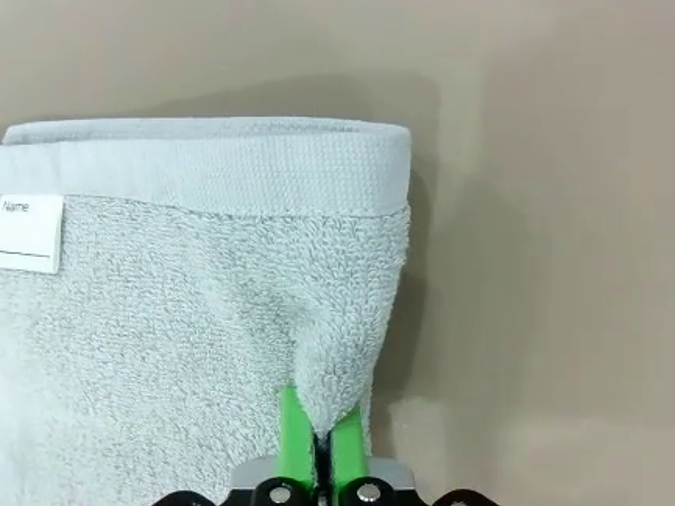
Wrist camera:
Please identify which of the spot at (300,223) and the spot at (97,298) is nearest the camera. the spot at (300,223)
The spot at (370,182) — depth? 0.132 meters
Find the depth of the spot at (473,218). 0.152 meters
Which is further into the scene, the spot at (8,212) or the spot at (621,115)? the spot at (8,212)
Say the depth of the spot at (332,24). 0.153 meters
